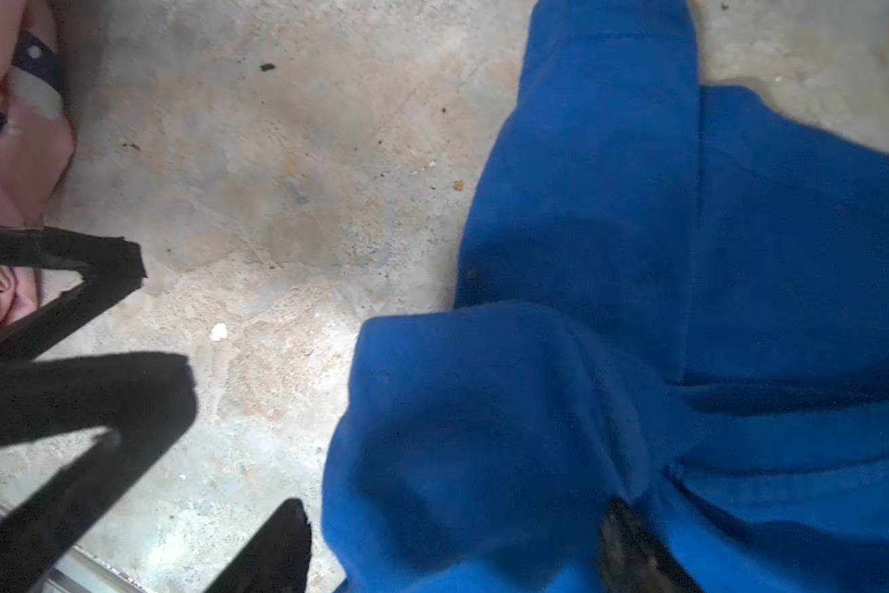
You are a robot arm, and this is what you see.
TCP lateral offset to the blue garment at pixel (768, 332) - right 9.6 cm
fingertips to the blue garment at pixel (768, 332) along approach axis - 4.8 cm
